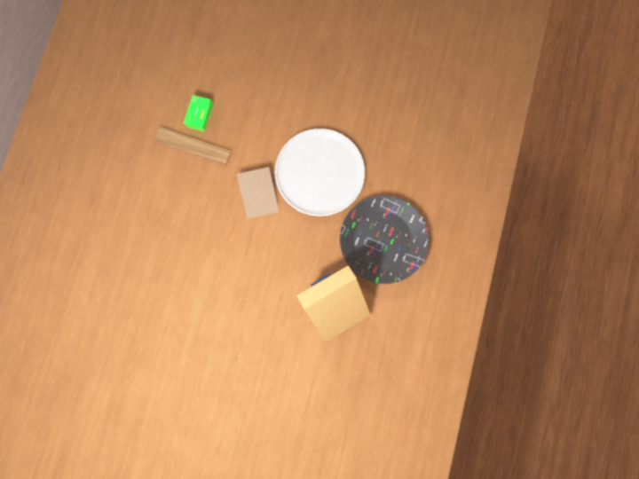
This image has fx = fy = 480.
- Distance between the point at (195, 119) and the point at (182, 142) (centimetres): 6.1 cm
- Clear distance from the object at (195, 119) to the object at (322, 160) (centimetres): 18.1 cm
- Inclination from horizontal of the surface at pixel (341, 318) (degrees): 60 degrees
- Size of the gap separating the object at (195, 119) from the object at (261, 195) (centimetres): 13.4 cm
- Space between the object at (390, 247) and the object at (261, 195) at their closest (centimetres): 14.4 cm
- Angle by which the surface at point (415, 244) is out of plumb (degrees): 64 degrees
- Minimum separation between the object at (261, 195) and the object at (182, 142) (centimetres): 4.1 cm
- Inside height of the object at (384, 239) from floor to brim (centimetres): 1.7 cm
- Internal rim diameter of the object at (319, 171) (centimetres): 19.4 cm
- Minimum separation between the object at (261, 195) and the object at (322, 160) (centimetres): 0.9 cm
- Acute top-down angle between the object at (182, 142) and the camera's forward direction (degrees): 72 degrees
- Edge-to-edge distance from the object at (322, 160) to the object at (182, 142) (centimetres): 10.8 cm
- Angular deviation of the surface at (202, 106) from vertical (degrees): 89 degrees
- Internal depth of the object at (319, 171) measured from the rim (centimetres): 1.1 cm
